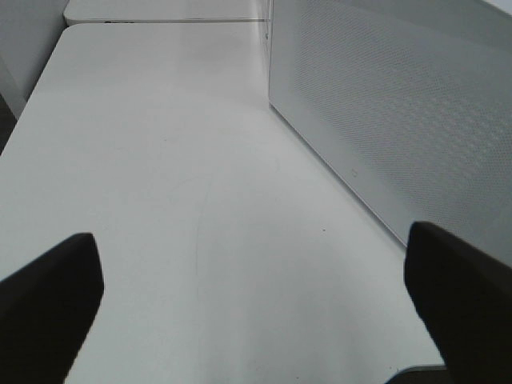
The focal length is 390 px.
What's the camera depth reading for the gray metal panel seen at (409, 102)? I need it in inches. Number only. 12.3
